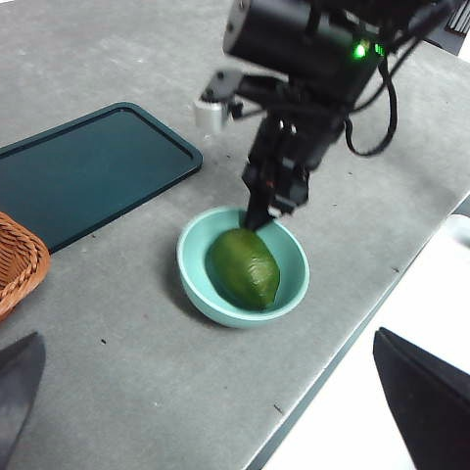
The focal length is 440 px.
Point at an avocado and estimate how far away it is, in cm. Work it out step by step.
Position in the image: (244, 268)
Opposite edges: (224, 232), (262, 308)
Span in the image = √((262 − 224)² + (308 − 232)²) = 85 px
Physical span ≈ 8.4 cm
Distance = focal length × physical span / span in the image = 440 × 8.4 / 85 = 43.5 cm
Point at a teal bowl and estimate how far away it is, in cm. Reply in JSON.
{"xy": [202, 230], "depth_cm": 44.3}
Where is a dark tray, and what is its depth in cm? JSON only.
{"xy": [73, 176], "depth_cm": 51.6}
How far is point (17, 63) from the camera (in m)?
0.674
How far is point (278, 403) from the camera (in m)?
0.372
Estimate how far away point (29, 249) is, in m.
0.368
